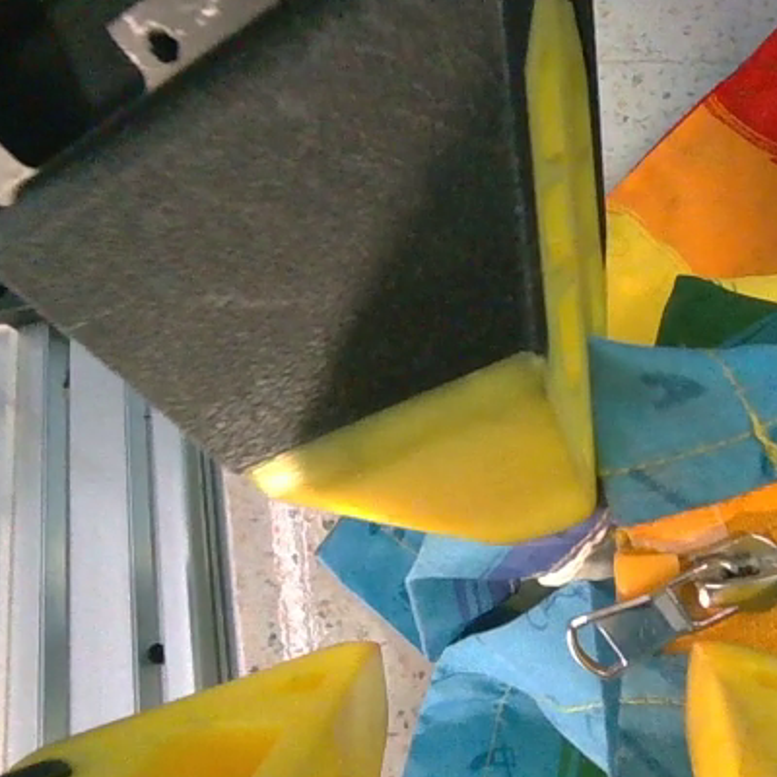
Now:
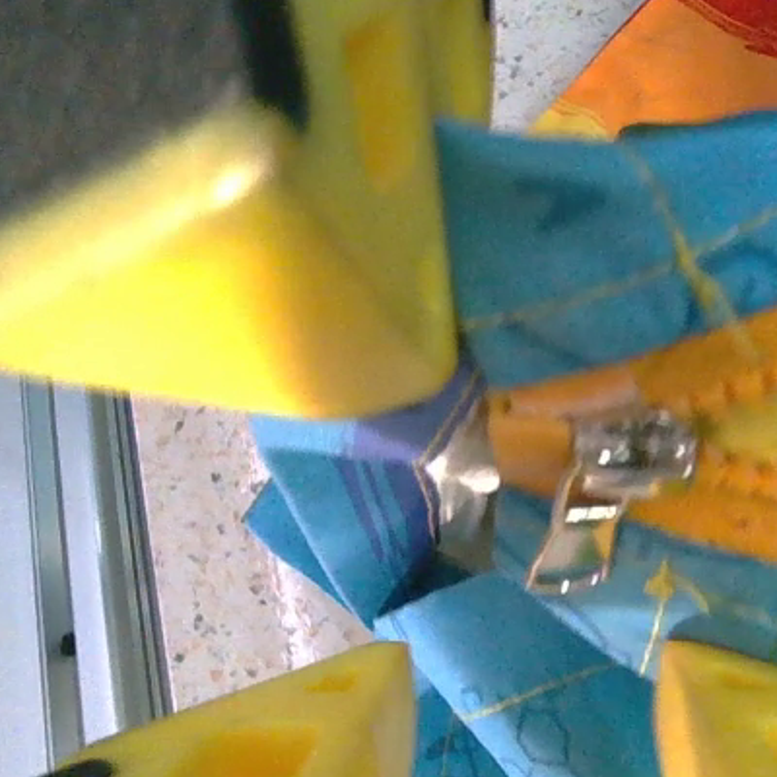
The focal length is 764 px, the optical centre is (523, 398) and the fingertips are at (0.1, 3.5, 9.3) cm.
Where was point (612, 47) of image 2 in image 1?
[655, 155]
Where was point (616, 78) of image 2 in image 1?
[657, 183]
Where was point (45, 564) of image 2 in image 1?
[139, 575]
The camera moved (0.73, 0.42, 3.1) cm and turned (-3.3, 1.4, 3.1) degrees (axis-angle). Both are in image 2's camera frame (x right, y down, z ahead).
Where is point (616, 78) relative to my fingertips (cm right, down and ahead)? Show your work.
Same point in image 1: (657, 183)
Lens distortion: small
With the camera's turn undone = (657, 183) rotated by (3.3, -1.4, -3.1) degrees = (627, 129)
Disparity in y = 129 - 78 = 51 px
Pixels from centre = 129 - 398 = -269 px
Depth = (focal length · move down - pixels from centre · move ahead) / disparity = (764 · 0.42 - (-269) · 3.1) / 51 = (320.88 - (-833.9)) / 51 = 1154.78 / 51 = 22.6 cm
Right of the camera = (x - centre x) · depth / focal length = (616 - 523) · 22.6 / 764 = 2.8 cm
Down from the camera = (y - centre y) · depth / focal length = (78 - 398) · 22.6 / 764 = -9.5 cm
Offset = (right, down, depth) - fingertips = (2.8, -9.5, 22.6) - (0.1, 3.5, 9.3) = (2.7, -13.0, 13.3) cm
Would the fingertips close on that exact spot? no
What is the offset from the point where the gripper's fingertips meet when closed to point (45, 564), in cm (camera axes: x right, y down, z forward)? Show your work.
Same point in image 1: (139, 575)
Lens distortion: small
With the camera's turn undone = (139, 575) rotated by (3.3, -1.4, -3.1) degrees = (129, 552)
Disparity in x = 129 - 45 = 84 px
Pixels from centre = 129 - 523 = -394 px
Depth = (focal length · move right - pixels from centre · move ahead) / disparity = (764 · 0.73 - (-394) · 3.1) / 84 = (557.72 - (-1221.4)) / 84 = 1779.12 / 84 = 21.2 cm
Right of the camera ≈ -13.4 cm
Down from the camera ≈ 4.7 cm
Offset = (right, down, depth) - fingertips = (-13.4, 4.7, 21.2) - (0.1, 3.5, 9.3) = (-13.5, 1.2, 11.9) cm
Would the fingertips close on that exact spot? no
